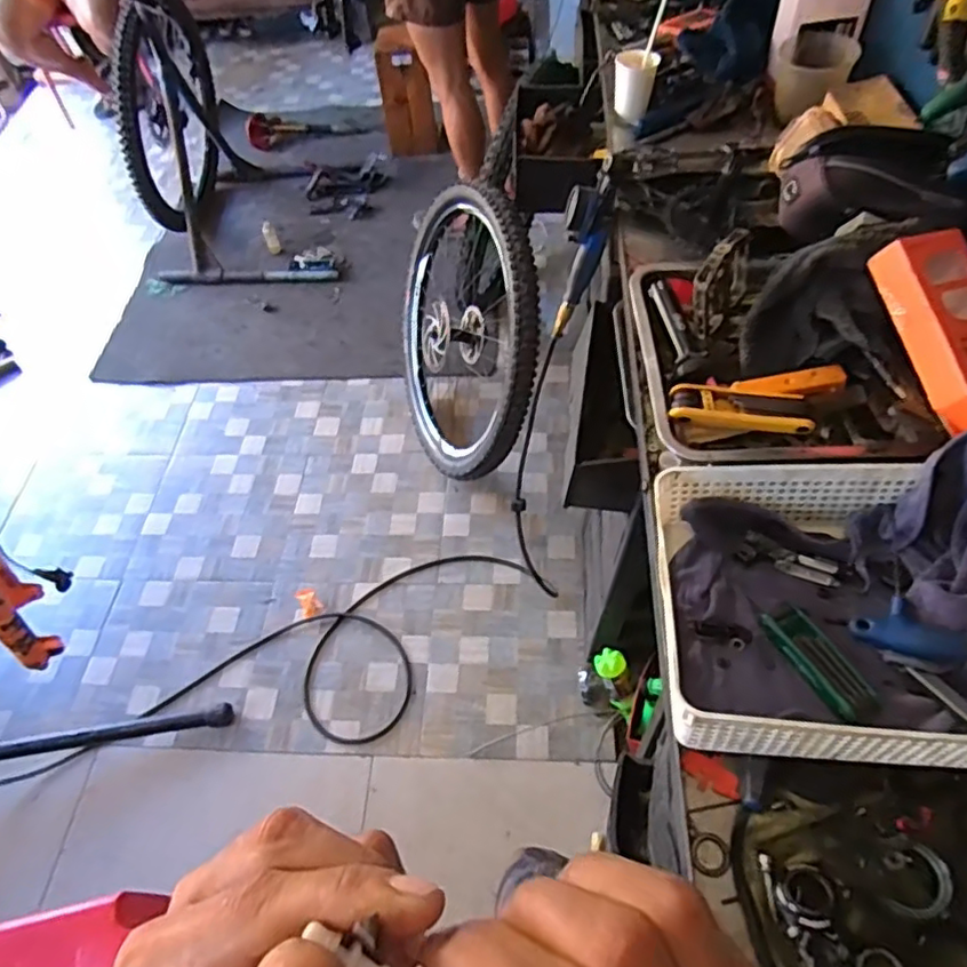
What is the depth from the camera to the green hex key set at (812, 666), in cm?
58.0
